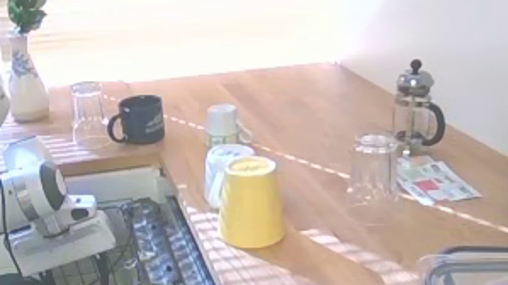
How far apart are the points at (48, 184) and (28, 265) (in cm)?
23.6
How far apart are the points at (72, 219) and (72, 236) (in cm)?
4.6
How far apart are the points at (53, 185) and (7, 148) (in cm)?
12.7
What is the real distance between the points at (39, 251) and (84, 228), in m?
0.097
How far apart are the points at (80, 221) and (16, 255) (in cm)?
14.6
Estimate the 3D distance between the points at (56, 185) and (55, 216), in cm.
11.1
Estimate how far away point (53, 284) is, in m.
1.292
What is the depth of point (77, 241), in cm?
125.7
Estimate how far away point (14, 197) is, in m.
1.099
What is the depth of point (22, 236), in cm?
125.2
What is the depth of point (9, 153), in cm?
116.7
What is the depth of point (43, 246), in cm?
126.0
